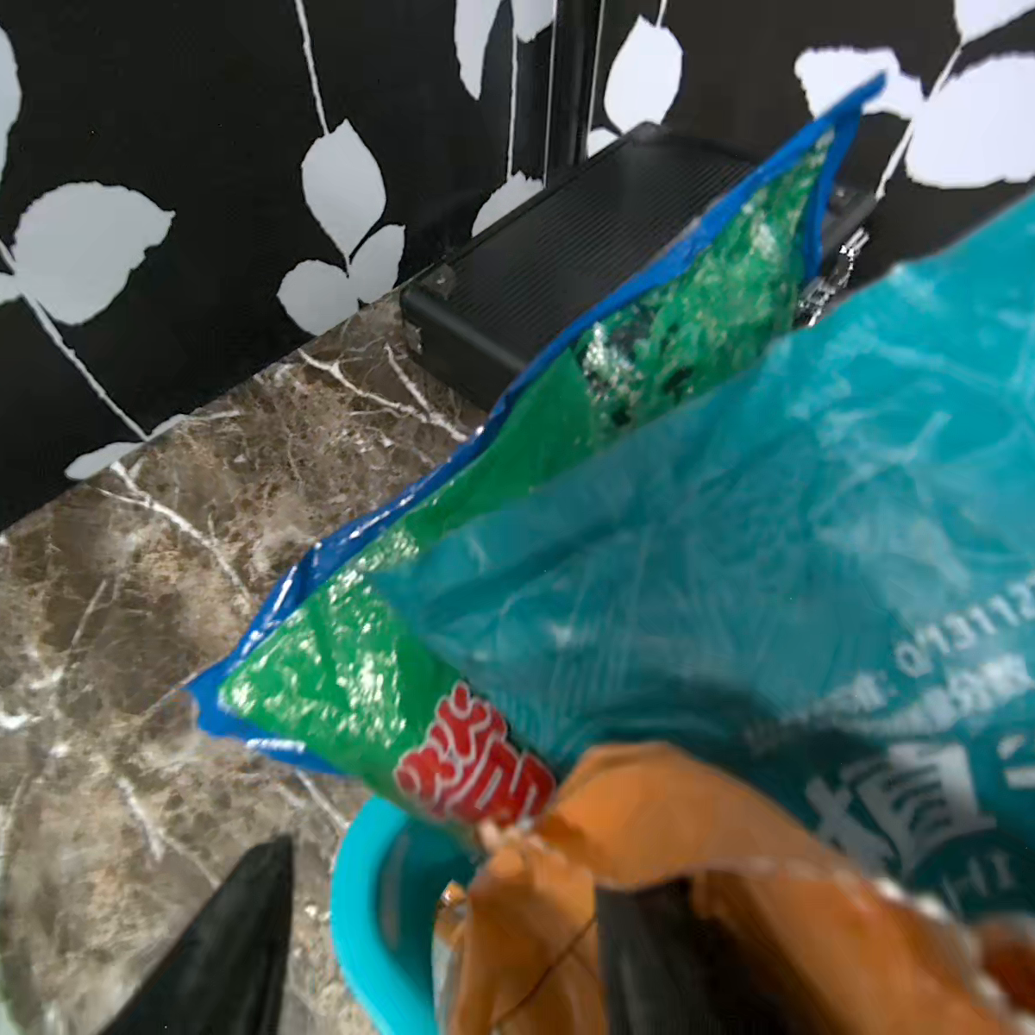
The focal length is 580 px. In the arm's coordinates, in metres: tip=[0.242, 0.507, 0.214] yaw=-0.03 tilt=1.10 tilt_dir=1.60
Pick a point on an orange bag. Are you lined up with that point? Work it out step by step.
Orange bag: pixel (650, 834)
Where the gripper would land if it went straight down: (486, 944)
Error right in the picture ~ 0.028 m
Error up in the picture ~ -0.002 m
Picture right, in the arm's axes = (cos(yaw), sin(yaw)) = (cos(-0.03), sin(-0.03)) = (1.000, -0.030)
Picture up, in the arm's axes = (-sin(yaw), cos(yaw)) = (0.030, 1.000)
Move = error right * picture right + error up * picture up = 0.028 * (1.000, -0.030) + (-0.002) * (0.030, 1.000) = (0.028, -0.003) m
Goal = tip + move = (0.242, 0.507) + (0.028, -0.003) = (0.270, 0.504) m
Length of the move = sqrt(0.028**2 + (-0.003)**2) = 0.028 m
Lined up (within 0.02 m)? 0.028 >= 0.02, so no
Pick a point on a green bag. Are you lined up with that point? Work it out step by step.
Green bag: pixel (650, 360)
Where the gripper would land if it went straight down: (486, 944)
Error right in the picture ~ 0.045 m
Error up in the picture ~ 0.081 m
Picture right, in the arm's axes = (cos(yaw), sin(yaw)) = (cos(-0.03), sin(-0.03)) = (1.000, -0.030)
Picture up, in the arm's axes = (-sin(yaw), cos(yaw)) = (0.030, 1.000)
Move = error right * picture right + error up * picture up = 0.045 * (1.000, -0.030) + 0.081 * (0.030, 1.000) = (0.047, 0.080) m
Goal = tip + move = (0.242, 0.507) + (0.047, 0.080) = (0.289, 0.587) m
Length of the move = sqrt(0.047**2 + 0.080**2) = 0.093 m
Lined up (within 0.02 m)? 0.093 >= 0.02, so no
